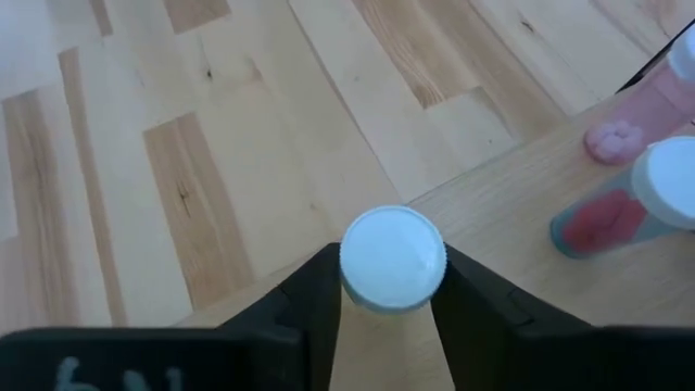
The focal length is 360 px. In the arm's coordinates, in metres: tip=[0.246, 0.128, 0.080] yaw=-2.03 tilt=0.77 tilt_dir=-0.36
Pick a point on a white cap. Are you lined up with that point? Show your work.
White cap: pixel (393, 259)
Where the gripper would land, going straight down: (387, 257)
Offset right in the image ≈ 0.002 m
Offset up in the image ≈ -0.006 m
Image right, in the arm's axes = (cos(yaw), sin(yaw)) = (cos(-2.03), sin(-2.03)) = (-0.443, -0.896)
Image up, in the arm's axes = (-sin(yaw), cos(yaw)) = (0.896, -0.443)
Move = offset right * image right + offset up * image up = 0.002 * (-0.443, -0.896) + (-0.006) * (0.896, -0.443) = (-0.006, 0.001) m
New position = tip + move = (0.246, 0.128) + (-0.006, 0.001) = (0.240, 0.129) m
Length of the move = sqrt((-0.006)^2 + 0.001^2) = 0.006 m
Lined up (within 0.02 m)? 0.006 < 0.02, so yes
